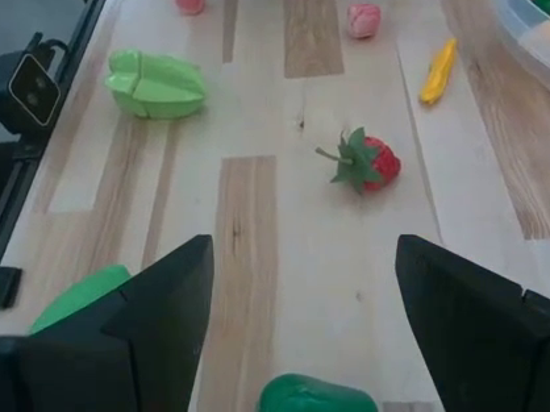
> Does the ray from the fingers go within 3 centimeters of the strawberry at pixel (367, 161)? Yes or no?
No.
> How far would the fingers have to move in a straight line to touch the small yellow-orange stick? A rough figure will do.
26 centimeters.
